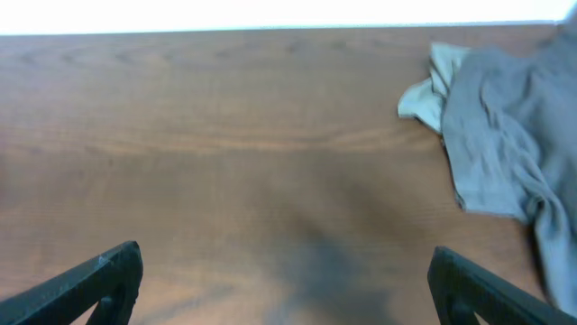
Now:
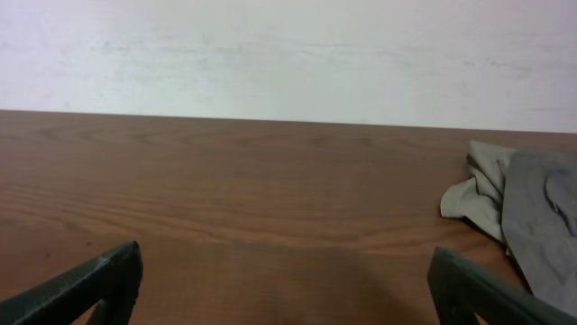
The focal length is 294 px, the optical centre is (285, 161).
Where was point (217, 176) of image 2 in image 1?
[205, 93]
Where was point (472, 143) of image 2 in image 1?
[433, 46]
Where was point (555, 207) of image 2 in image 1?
[484, 103]
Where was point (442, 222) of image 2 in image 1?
[399, 120]
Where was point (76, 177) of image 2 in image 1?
[76, 105]
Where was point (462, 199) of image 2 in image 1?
[419, 97]
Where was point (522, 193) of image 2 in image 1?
[463, 93]
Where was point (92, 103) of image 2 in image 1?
[59, 20]
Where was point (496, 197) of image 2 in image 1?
[445, 94]
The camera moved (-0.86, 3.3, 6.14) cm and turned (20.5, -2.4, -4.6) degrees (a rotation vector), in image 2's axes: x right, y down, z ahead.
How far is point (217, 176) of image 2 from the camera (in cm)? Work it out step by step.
Same point in image 1: (205, 93)
Lens distortion: small
Without the rotation = (205, 93) rotated by (-20.5, 2.4, 4.6) degrees = (221, 194)
Shift in y = 194 - 176 = 18 px
Pixels from centre = 194 - 161 = 33 px
Depth = (focal length * move down - pixels from centre * move ahead) / shift = (294 * 3.3 - 33 * 6.14) / 18 = (970.2 - 202.62) / 18 = 767.58 / 18 = 42.6 cm
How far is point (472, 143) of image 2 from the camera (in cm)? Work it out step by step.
Same point in image 1: (433, 46)
Lens distortion: small
Without the rotation = (433, 46) rotated by (-20.5, 2.4, 4.6) degrees = (443, 167)
Shift in x = 443 - 472 = -29 px
Pixels from centre = 443 - 285 = 158 px
Depth = (focal length * move right - pixels from centre * move ahead) / shift = (294 * (-0.86) - 158 * 6.14) / (-29) = (-252.84 - 970.12) / (-29) = -1222.96 / (-29) = 42.2 cm
